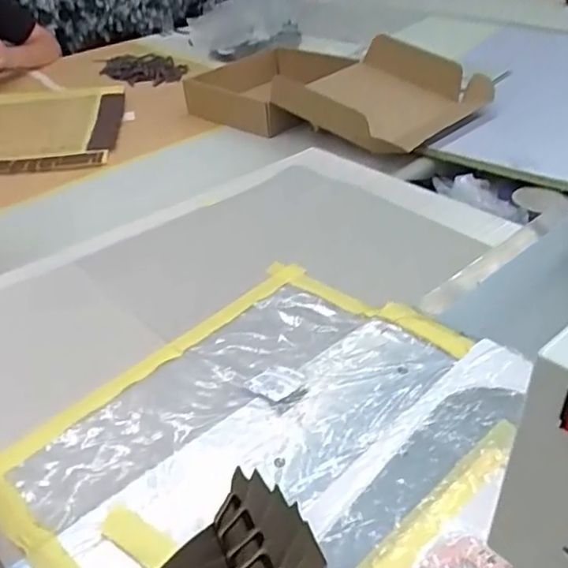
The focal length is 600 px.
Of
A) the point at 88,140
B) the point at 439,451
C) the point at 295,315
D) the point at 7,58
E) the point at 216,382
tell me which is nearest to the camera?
the point at 439,451

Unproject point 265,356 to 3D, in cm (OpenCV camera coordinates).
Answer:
(-1.8, 7.1, 59.1)

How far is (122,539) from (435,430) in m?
0.258

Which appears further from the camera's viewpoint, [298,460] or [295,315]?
[295,315]

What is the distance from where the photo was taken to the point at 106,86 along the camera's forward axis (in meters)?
1.585

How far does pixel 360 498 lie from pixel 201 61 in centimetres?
165.5

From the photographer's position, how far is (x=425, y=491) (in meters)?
0.458

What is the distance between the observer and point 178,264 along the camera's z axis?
2.659 feet

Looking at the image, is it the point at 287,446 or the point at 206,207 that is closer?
the point at 287,446

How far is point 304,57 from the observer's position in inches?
60.24

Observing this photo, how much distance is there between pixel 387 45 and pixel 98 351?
98.7 centimetres

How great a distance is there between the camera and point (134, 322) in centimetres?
78.8

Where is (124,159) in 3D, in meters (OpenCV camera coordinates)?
(-0.329, -0.256, 1.247)

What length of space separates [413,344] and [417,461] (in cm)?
14.0

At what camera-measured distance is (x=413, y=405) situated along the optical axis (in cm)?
52.3

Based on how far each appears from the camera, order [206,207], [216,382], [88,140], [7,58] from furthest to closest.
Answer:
[7,58] > [88,140] > [206,207] > [216,382]

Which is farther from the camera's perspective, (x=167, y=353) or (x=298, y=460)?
(x=167, y=353)

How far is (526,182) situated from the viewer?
100.3cm

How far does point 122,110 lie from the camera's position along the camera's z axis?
143.6cm

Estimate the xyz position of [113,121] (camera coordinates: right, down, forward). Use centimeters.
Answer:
(-39.1, -37.4, 139.0)

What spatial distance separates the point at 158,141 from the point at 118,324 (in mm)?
645

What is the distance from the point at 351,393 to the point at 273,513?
0.157 metres

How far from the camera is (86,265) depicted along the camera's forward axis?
2.485ft
